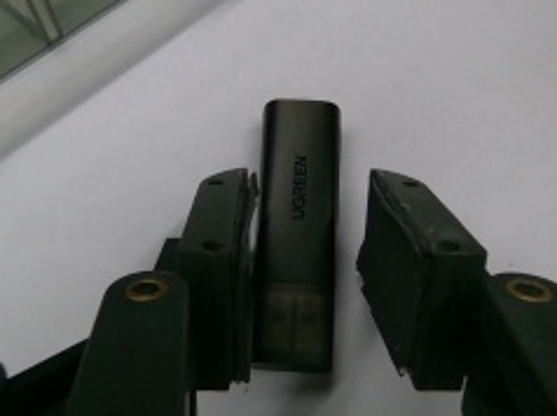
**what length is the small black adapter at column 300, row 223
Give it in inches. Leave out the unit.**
2.2

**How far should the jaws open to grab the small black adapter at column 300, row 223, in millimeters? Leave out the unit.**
14

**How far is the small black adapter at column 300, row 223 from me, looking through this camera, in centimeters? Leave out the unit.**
9.9

